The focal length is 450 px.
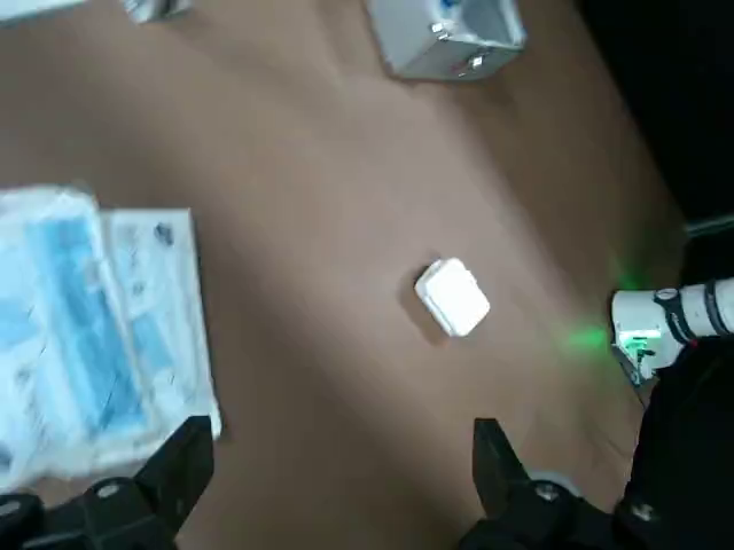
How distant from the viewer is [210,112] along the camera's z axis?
537 mm

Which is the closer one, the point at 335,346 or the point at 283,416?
the point at 283,416

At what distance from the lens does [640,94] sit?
52.69 inches

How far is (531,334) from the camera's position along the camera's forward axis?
2.755 feet

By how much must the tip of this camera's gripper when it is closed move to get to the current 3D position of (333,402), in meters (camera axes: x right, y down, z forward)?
(-0.037, 0.103, 0.405)

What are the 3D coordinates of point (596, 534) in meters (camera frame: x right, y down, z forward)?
(0.047, 0.053, 0.091)

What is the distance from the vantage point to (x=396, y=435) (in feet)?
1.993

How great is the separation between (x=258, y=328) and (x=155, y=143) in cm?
23.7

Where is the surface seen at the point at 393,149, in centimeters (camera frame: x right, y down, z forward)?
(4.0, -21.2, 71.4)

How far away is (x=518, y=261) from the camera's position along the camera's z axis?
86.2 centimetres

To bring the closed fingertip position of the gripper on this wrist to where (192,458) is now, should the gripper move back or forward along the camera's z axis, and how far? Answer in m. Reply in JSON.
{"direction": "back", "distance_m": 0.031}

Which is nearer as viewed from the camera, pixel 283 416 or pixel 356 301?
pixel 283 416

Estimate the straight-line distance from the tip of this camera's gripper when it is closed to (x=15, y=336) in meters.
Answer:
0.364

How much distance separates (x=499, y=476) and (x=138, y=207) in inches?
18.51

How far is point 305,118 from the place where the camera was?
2.041ft

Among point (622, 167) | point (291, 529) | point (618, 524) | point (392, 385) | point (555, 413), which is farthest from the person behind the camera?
point (622, 167)

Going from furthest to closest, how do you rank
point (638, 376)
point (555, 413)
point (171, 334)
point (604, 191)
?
1. point (604, 191)
2. point (638, 376)
3. point (555, 413)
4. point (171, 334)

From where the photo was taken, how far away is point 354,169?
65.7 centimetres

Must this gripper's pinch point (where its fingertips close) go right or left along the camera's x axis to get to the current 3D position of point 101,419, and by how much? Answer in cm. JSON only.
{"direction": "left", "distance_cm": 23.3}

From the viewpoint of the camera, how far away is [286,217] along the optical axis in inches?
22.52

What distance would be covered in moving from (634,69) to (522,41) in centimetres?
75.4

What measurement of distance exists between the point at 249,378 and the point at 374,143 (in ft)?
1.319

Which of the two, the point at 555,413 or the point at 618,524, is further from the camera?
the point at 555,413

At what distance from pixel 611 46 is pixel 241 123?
1263 mm

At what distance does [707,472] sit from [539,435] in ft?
1.190

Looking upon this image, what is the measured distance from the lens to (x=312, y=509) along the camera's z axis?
0.516m

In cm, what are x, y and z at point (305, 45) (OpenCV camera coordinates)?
(-9.3, -34.6, 64.7)
